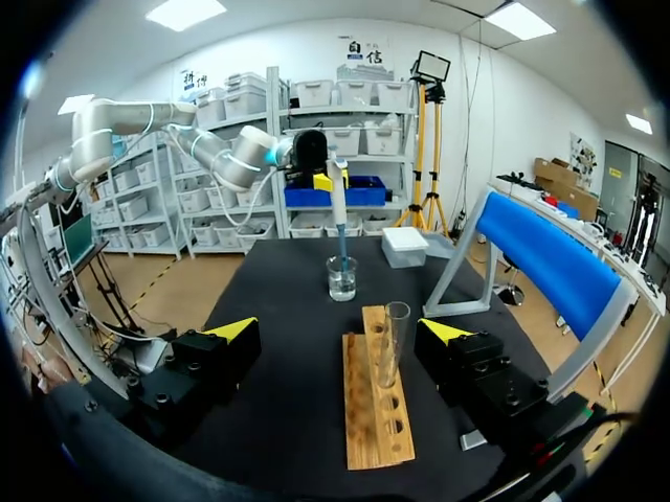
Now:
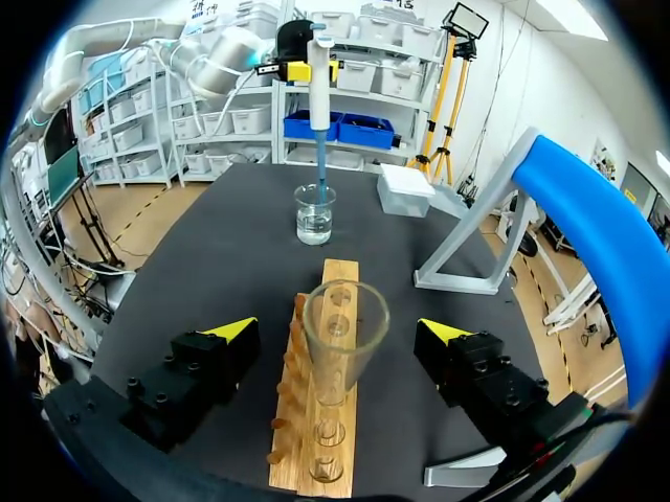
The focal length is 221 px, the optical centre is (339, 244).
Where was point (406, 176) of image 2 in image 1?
[404, 235]
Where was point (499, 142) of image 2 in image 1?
[482, 172]
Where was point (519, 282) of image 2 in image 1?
[526, 296]
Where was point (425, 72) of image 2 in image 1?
[403, 124]
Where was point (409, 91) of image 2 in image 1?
[393, 147]
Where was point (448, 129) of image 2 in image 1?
[433, 173]
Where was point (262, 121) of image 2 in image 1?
[263, 193]
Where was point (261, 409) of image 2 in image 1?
[331, 417]
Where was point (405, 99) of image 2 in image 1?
[390, 155]
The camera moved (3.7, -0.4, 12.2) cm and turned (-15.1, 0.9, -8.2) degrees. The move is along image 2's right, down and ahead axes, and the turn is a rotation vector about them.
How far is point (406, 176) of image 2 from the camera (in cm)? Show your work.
In image 1: (404, 235)
Lens distortion: small
With the camera's turn undone = (404, 235) rotated by (15.1, -0.9, 8.2) degrees = (408, 185)
Disparity in y = 185 - 176 = 9 px, too small to triangulate
Depth ~ 47.1 cm
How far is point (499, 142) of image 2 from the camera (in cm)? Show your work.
In image 1: (482, 172)
Lens distortion: too large to triangulate
Depth ~ 183.4 cm
